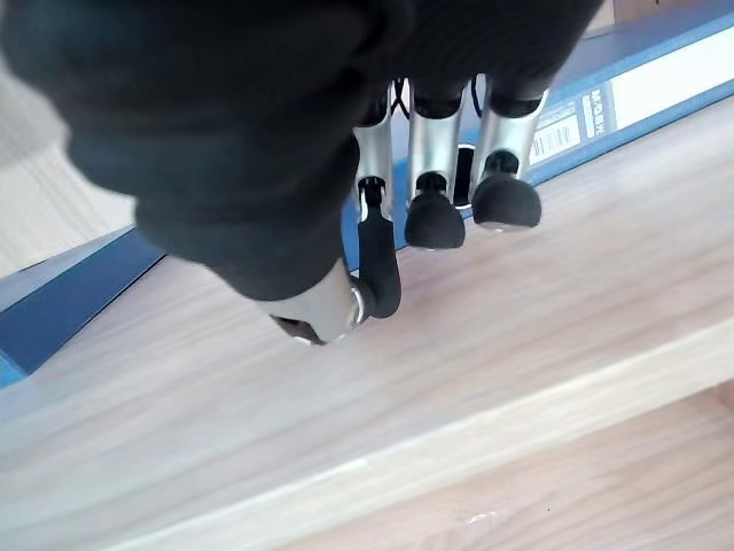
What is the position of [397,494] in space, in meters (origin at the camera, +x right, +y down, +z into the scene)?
(0.013, 0.057, 0.103)

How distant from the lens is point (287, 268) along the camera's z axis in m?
0.074

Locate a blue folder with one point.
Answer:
[70,300]

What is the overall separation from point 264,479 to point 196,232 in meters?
0.075

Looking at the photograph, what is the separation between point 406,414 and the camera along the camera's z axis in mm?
105

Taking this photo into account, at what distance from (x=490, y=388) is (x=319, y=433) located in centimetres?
5.2

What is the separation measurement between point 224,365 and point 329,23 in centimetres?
14.3

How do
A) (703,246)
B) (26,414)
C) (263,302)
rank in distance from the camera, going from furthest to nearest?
(26,414) → (703,246) → (263,302)

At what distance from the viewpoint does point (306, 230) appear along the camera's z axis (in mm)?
68

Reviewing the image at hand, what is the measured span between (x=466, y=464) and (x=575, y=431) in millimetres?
31

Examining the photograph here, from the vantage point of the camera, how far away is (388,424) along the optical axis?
4.11 inches

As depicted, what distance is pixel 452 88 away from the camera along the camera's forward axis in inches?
4.51

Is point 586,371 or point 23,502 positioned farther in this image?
point 23,502

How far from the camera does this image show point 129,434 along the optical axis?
0.144m

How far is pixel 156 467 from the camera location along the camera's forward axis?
12.3cm

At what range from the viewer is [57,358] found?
0.250 m

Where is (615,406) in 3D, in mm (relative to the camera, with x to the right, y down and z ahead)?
(72, 31, 98)

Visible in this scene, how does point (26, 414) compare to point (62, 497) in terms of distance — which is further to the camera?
point (26, 414)
